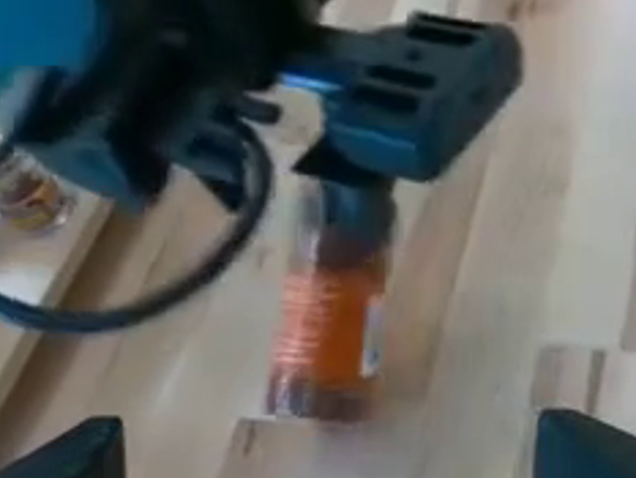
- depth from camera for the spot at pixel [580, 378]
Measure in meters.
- 0.380 m or so.
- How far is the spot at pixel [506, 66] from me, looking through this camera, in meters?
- 0.263 m, roughly.
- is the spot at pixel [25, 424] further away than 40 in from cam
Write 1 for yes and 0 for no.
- 0
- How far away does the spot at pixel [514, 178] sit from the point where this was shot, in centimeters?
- Maybe 46.2 cm.
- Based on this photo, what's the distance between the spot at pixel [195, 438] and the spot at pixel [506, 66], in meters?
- That's roughly 0.244 m.
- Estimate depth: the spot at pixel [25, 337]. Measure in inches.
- The camera is 17.6 in from the spot at pixel [25, 337].
